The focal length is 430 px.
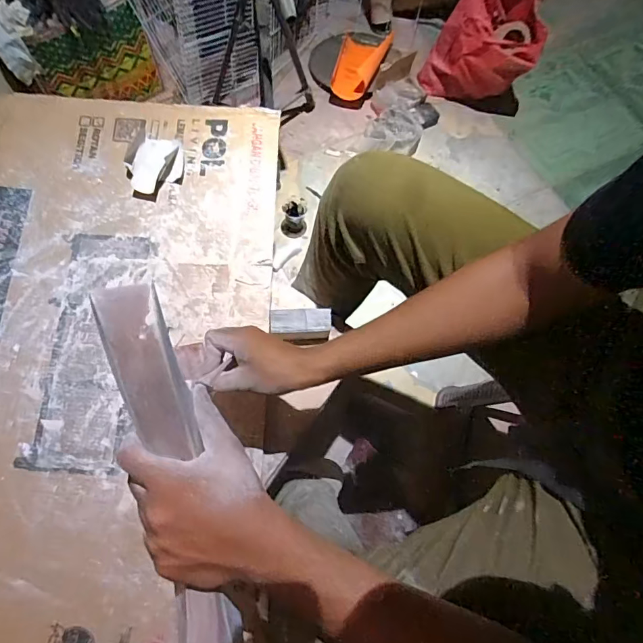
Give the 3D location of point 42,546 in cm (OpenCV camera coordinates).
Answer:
(-36.1, 29.1, 51.2)

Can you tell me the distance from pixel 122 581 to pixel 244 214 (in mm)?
554

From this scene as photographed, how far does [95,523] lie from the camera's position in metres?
0.53

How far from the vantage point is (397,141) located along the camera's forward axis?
4.065ft

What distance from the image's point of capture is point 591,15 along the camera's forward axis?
1.52 meters

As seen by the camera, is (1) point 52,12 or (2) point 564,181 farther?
(2) point 564,181

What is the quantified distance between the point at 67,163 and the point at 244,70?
71.9 cm

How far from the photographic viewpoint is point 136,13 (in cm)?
106.8

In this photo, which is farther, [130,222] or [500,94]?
[500,94]

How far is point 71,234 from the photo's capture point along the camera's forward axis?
2.132ft

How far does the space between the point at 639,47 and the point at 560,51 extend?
26.0 centimetres

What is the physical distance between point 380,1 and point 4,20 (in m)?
1.07

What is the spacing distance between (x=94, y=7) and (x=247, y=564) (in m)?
1.29

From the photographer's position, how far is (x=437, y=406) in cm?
105.4

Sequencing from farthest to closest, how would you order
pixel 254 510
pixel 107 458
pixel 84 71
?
pixel 84 71 → pixel 107 458 → pixel 254 510

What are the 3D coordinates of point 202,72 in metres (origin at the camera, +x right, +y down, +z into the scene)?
(-0.334, -0.680, 1.177)

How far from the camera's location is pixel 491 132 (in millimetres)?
1357

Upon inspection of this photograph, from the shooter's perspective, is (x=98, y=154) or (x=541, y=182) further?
(x=541, y=182)

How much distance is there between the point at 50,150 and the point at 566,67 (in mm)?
1503

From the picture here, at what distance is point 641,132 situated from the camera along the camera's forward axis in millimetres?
1390

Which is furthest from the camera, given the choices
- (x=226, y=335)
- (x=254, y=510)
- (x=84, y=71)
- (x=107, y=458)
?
(x=84, y=71)

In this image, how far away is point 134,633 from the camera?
502 millimetres

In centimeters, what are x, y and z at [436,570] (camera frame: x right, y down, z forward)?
(9.4, 21.0, 36.9)
